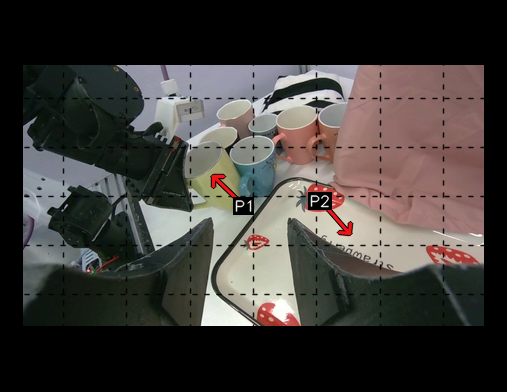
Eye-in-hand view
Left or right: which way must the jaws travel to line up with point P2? right
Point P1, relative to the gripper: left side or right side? left
